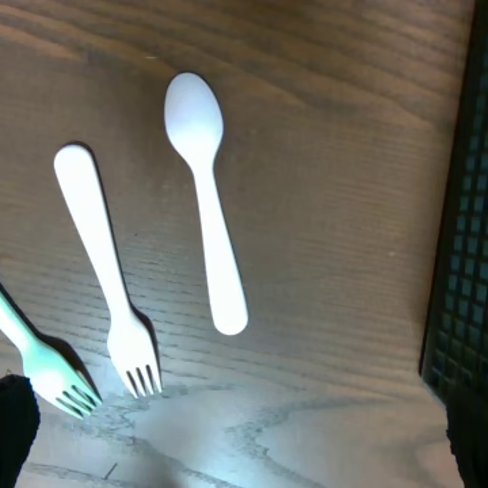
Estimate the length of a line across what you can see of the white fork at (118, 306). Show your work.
Real size ≈ 16.0 cm
Edges: (71, 145), (144, 395)
Size in the image = √((144 − 71)² + (395 − 145)²) = 260 px
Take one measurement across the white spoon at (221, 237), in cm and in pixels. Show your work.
Real size ≈ 16.0 cm
Edges: (181, 73), (244, 327)
Size in the image = √((244 − 181)² + (327 − 73)²) = 262 px
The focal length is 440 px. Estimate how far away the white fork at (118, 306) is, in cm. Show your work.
Depth = focal length × real size / size in the image = 440 × 16.0 / 260 = 27.1 cm
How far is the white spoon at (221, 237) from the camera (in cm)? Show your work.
Depth = focal length × real size / size in the image = 440 × 16.0 / 262 = 26.9 cm
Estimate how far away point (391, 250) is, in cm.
28.9
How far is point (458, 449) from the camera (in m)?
0.090
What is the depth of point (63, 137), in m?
0.258
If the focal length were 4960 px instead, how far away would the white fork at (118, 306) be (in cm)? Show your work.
Depth = focal length × real size / size in the image = 4960 × 16.0 / 260 = 305.2 cm
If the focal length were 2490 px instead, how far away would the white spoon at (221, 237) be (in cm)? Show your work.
Depth = focal length × real size / size in the image = 2490 × 16.0 / 262 = 152.1 cm
